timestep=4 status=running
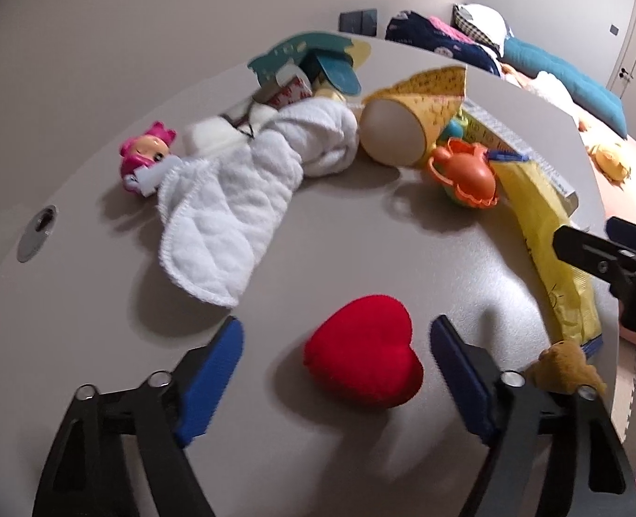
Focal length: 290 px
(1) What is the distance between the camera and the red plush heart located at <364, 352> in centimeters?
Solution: Roughly 10.1 cm.
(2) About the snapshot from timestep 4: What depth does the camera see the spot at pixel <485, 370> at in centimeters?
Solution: Roughly 7.3 cm.
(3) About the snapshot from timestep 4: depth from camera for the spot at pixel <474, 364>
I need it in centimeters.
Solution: Roughly 7.6 cm.
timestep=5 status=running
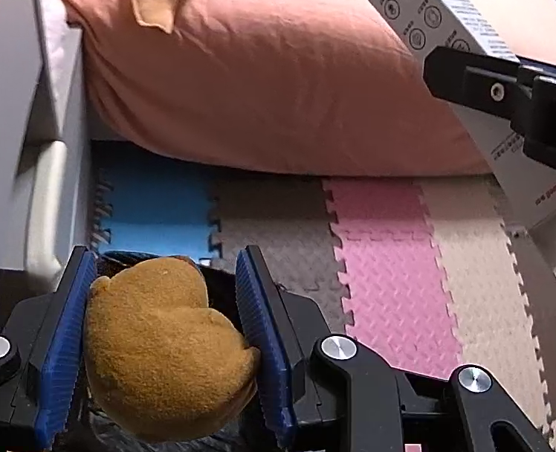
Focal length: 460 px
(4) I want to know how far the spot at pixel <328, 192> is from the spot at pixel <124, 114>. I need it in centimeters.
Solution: Roughly 54.5 cm.
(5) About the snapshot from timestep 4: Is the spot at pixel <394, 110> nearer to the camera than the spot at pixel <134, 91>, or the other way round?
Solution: The spot at pixel <394, 110>.
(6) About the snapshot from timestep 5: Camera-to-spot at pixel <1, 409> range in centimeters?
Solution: Roughly 6.2 cm.
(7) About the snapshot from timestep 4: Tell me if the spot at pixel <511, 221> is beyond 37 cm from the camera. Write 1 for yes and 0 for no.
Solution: 0
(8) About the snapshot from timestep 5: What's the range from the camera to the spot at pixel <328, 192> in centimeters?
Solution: Roughly 115.2 cm.
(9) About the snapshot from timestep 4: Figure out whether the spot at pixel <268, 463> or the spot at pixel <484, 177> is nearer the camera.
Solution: The spot at pixel <268, 463>.
